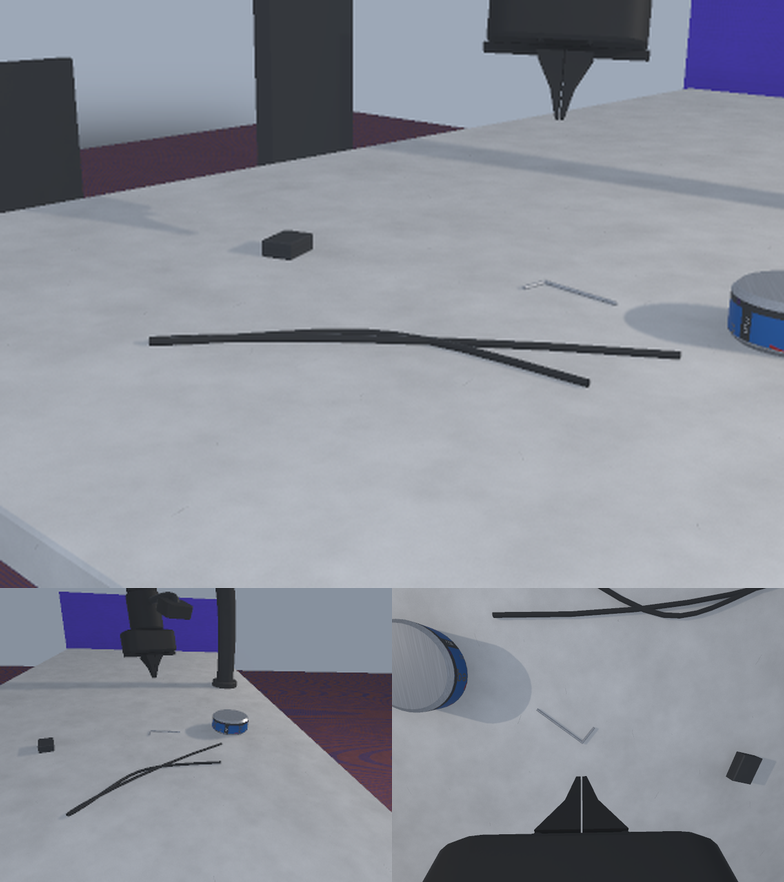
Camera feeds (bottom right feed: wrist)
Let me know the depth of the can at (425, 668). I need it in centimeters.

19.5 cm

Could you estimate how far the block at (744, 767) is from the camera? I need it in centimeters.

26.5 cm

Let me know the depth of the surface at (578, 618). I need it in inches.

8.8 in

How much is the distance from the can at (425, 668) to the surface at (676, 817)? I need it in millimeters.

347 mm

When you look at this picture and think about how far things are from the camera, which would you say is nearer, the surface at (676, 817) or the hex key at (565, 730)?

the hex key at (565, 730)

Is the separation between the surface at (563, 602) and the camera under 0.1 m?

no

